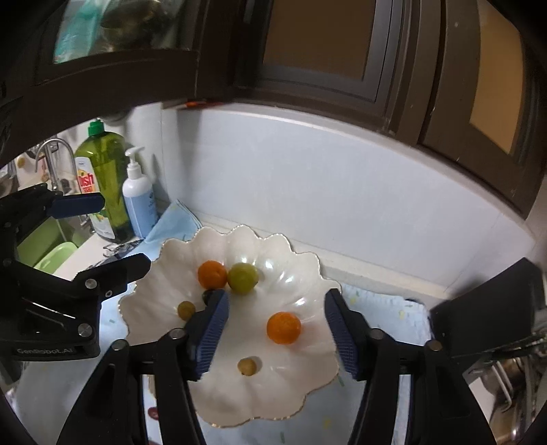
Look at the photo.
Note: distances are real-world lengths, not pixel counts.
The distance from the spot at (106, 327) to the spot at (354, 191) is 0.413 meters.
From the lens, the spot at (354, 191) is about 0.269 meters away.
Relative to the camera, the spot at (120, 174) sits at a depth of 0.294 meters.
